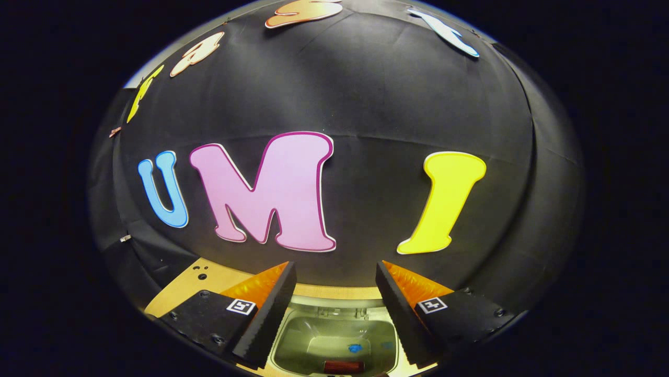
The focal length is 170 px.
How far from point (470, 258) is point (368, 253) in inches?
15.10

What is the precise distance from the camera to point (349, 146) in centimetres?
27.5

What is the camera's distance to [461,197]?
0.29 m

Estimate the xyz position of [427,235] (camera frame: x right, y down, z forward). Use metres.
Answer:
(0.222, 0.109, 0.347)

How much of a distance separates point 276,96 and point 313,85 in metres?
0.07

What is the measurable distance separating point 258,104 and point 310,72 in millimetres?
116

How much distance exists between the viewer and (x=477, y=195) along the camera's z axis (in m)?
0.29

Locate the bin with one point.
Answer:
[292,327]

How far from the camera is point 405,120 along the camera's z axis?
0.24m

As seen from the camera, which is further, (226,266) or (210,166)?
(226,266)

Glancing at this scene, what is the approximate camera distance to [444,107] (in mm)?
221

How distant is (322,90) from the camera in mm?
235

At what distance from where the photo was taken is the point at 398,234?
353mm

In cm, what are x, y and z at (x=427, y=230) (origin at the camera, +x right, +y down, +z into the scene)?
(21.5, 9.2, 33.9)

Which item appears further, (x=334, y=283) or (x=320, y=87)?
(x=334, y=283)

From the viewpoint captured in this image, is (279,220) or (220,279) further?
(220,279)

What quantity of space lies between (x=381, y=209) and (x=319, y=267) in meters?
0.27

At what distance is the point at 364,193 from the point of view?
1.024ft
